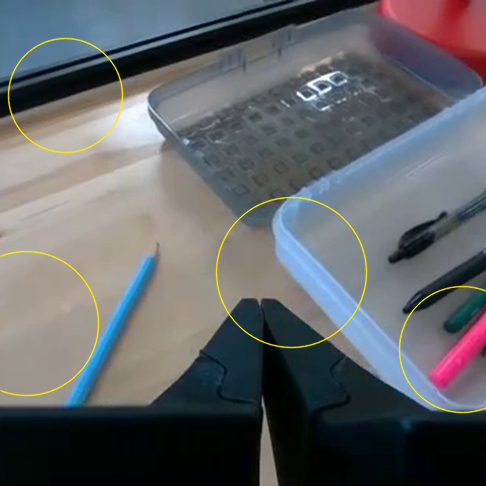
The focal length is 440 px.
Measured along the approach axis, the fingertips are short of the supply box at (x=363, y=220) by 6.6 inches.
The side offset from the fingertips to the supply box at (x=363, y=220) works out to 3.0 inches to the right.
